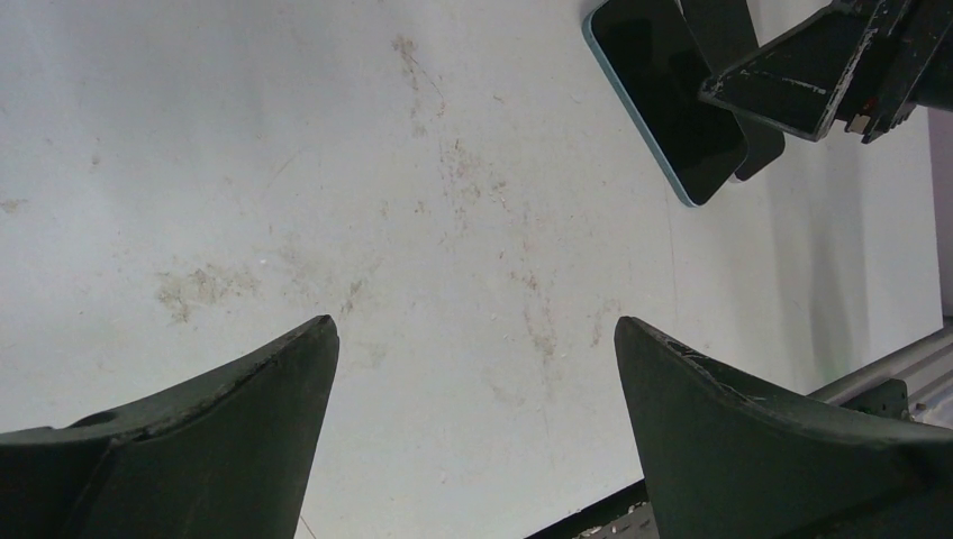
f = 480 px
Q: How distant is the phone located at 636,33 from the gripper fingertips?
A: The distance from the fingertips to the phone located at 636,33 is 248 millimetres.
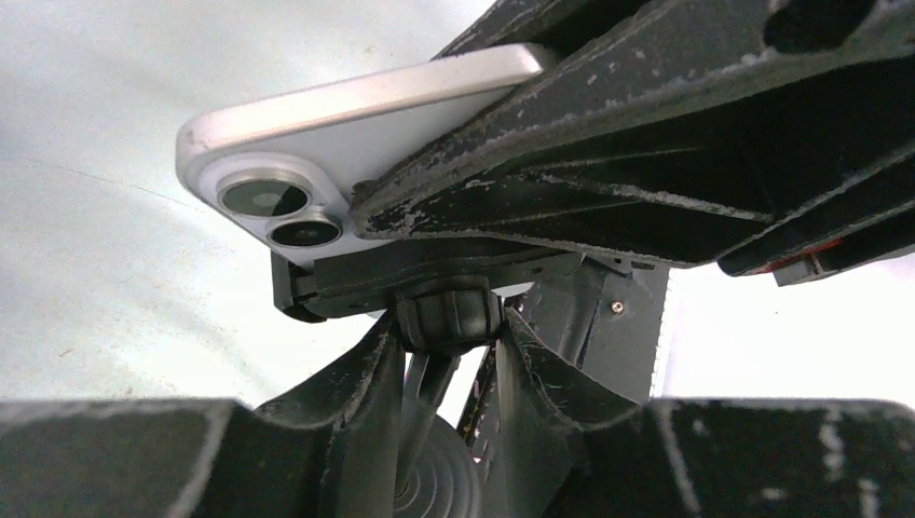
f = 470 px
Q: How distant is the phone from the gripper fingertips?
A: The distance from the fingertips to the phone is 88 millimetres.
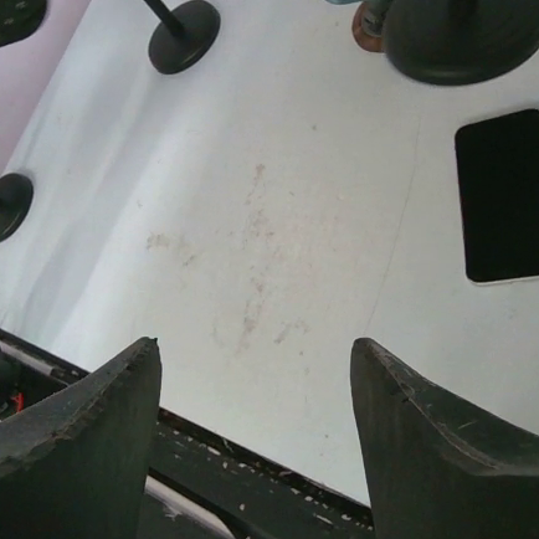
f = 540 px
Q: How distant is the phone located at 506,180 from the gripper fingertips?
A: The distance from the fingertips to the phone located at 506,180 is 357 millimetres.
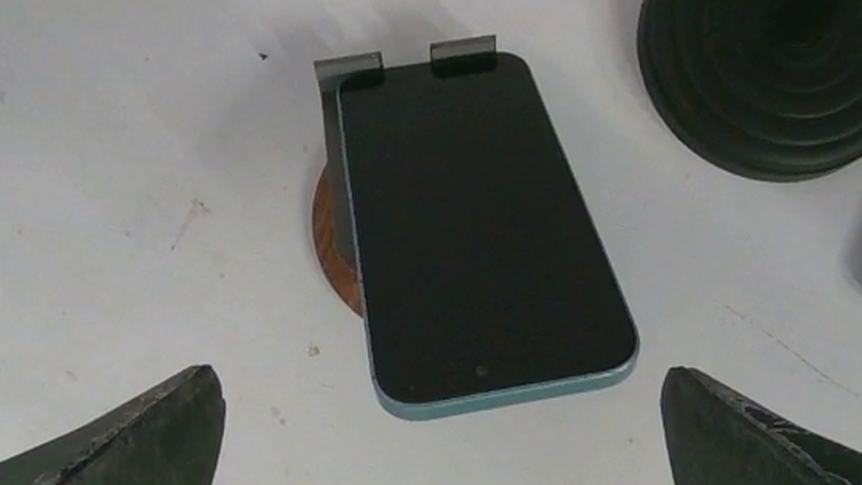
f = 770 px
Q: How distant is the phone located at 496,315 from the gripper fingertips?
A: The distance from the fingertips to the phone located at 496,315 is 62 millimetres.
